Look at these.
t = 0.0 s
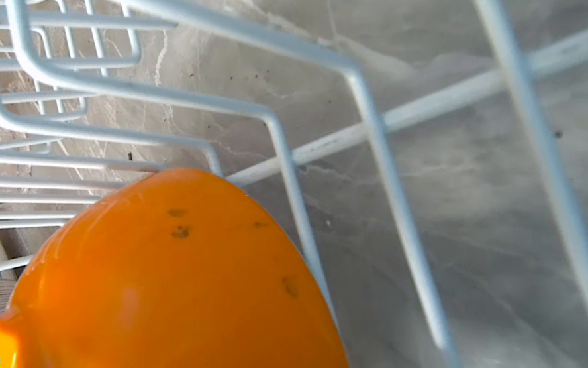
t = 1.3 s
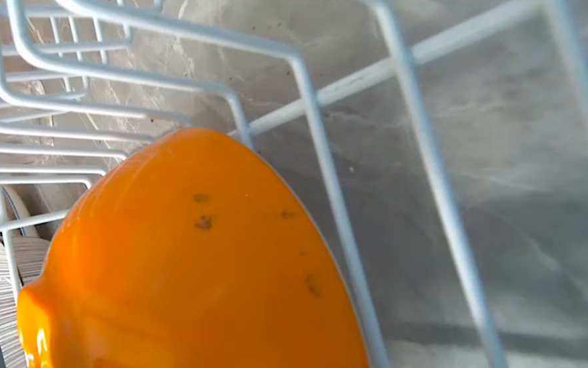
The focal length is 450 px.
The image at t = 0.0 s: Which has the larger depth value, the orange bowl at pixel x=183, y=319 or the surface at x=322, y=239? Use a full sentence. Out of the orange bowl at pixel x=183, y=319 and the surface at x=322, y=239, the one further from the camera is the surface at x=322, y=239.
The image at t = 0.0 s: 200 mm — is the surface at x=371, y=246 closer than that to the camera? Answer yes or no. yes
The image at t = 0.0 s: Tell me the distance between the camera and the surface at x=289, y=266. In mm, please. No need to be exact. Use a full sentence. The camera is separated from the surface at x=289, y=266 by 100 mm.
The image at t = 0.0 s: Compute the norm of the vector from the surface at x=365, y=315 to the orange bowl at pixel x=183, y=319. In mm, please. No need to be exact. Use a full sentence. A string stretched from the surface at x=365, y=315 to the orange bowl at pixel x=183, y=319 would measure 66 mm.
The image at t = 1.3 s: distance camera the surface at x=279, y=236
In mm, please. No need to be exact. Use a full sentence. Judging by eye, the surface at x=279, y=236 is 101 mm from the camera.
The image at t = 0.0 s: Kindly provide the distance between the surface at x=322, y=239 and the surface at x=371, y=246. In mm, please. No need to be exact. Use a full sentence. Measured in 3D, the distance from the surface at x=322, y=239 to the surface at x=371, y=246 is 16 mm.
